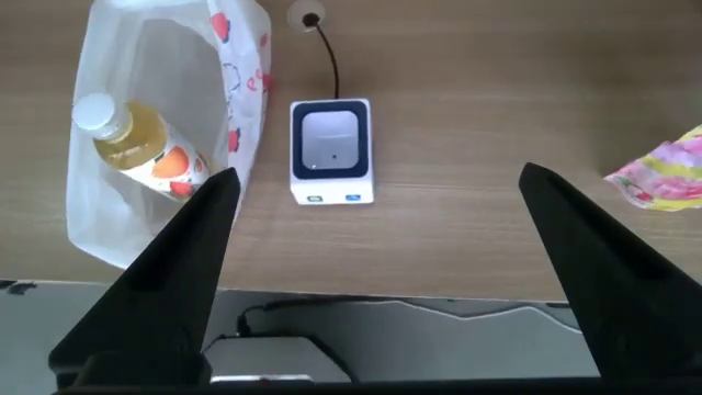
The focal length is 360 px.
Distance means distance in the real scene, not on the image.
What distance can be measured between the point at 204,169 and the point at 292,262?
0.512 feet

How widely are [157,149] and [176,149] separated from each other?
27mm

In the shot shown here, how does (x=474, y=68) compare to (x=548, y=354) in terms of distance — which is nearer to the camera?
(x=474, y=68)

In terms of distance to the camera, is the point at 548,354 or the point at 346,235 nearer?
the point at 346,235

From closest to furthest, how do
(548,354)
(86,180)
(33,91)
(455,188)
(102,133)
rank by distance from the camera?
1. (102,133)
2. (86,180)
3. (455,188)
4. (33,91)
5. (548,354)

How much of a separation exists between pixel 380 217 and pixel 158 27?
37.8cm

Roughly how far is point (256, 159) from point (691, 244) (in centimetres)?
53.3

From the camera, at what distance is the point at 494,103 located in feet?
1.546

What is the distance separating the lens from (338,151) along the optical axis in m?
0.405

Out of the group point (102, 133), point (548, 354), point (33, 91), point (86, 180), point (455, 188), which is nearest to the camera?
point (102, 133)

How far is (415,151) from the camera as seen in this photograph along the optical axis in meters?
0.461

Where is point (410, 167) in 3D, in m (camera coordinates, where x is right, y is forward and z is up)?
(0.078, 0.456, 0.040)

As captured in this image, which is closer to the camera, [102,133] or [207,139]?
[102,133]

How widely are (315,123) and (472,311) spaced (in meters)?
0.954

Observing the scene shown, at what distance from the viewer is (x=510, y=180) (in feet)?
1.452

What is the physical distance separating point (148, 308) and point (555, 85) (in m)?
0.538

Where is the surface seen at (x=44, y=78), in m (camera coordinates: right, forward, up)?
(-0.462, 0.537, 0.183)

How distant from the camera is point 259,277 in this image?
43.2 cm

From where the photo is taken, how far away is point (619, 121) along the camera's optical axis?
0.453 metres

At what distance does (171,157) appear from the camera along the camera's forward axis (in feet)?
1.212

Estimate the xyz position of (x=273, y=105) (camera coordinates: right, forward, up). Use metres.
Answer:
(-0.104, 0.494, 0.128)

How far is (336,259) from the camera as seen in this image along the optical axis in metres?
0.431

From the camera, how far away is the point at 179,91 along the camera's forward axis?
495 mm
